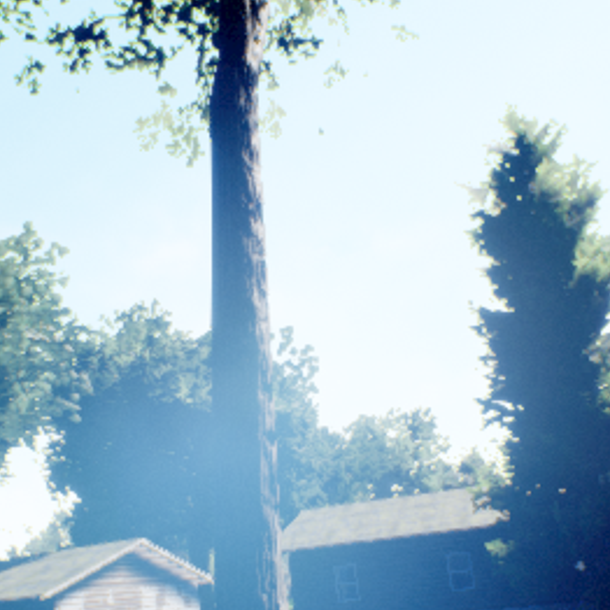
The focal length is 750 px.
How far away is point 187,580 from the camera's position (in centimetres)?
3687

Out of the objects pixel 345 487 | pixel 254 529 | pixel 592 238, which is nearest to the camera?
pixel 254 529

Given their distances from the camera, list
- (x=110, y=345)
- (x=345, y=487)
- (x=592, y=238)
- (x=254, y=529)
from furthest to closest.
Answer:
1. (x=345, y=487)
2. (x=110, y=345)
3. (x=592, y=238)
4. (x=254, y=529)

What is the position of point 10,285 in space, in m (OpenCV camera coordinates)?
(-10.01, -0.50, 25.19)

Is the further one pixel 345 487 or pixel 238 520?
pixel 345 487

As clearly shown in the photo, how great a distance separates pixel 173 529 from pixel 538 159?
3714 centimetres

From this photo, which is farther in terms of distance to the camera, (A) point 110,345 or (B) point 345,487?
(B) point 345,487

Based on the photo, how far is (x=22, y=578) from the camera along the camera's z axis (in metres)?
31.5

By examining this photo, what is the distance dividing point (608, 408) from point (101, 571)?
72.2ft

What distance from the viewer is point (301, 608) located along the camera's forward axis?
105 ft

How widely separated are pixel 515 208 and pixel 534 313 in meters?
4.00

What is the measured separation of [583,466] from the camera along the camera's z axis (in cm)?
2771

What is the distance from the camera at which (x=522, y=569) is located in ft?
84.9

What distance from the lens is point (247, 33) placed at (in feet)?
28.4

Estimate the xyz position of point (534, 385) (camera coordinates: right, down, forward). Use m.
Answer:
(8.44, 3.16, 27.66)

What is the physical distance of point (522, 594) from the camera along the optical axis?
91.5 ft

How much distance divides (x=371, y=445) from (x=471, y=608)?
80.1 feet

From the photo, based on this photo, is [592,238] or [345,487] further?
[345,487]

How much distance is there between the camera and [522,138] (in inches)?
1232

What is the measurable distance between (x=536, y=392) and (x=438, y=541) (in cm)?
898

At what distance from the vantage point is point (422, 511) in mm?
33894

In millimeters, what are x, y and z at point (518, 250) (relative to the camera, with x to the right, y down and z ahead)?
(8521, -1948, 30815)

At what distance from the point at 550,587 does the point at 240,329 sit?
948 inches
